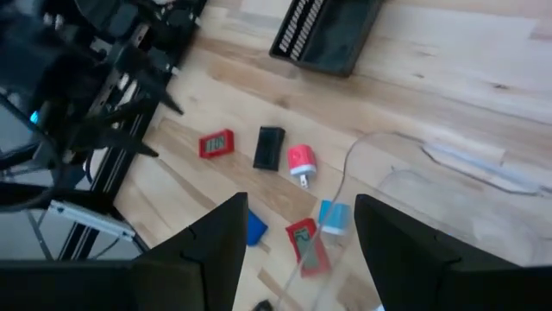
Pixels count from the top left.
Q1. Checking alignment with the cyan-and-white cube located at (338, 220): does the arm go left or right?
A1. Right

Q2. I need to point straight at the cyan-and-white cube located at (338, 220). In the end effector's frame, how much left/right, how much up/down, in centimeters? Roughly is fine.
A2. Right: 6 centimeters, then down: 12 centimeters

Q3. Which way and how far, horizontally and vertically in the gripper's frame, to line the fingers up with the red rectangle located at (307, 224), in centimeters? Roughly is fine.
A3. Right: 3 centimeters, then down: 14 centimeters

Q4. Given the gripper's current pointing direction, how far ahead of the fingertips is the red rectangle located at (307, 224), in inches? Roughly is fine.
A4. 8 inches

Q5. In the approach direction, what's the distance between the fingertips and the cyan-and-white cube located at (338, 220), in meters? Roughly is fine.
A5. 0.17 meters

